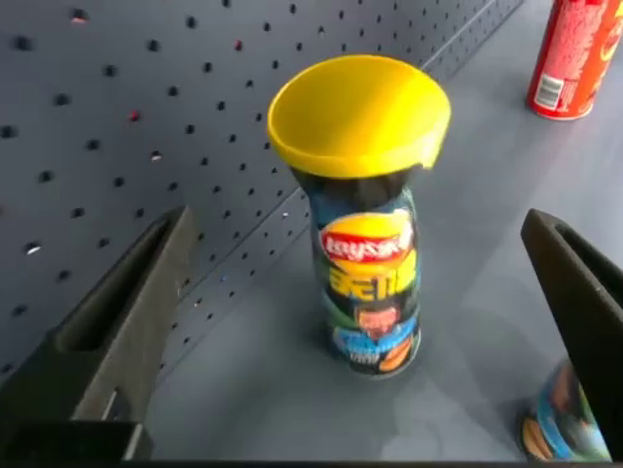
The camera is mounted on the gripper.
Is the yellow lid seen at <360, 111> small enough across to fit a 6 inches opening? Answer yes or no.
Yes.
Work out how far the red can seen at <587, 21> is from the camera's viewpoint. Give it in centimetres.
36.5 centimetres or so.
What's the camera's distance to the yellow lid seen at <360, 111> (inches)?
Around 6.1 inches.
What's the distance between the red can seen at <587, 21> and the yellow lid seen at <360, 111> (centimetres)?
It comes to 32.9 centimetres.
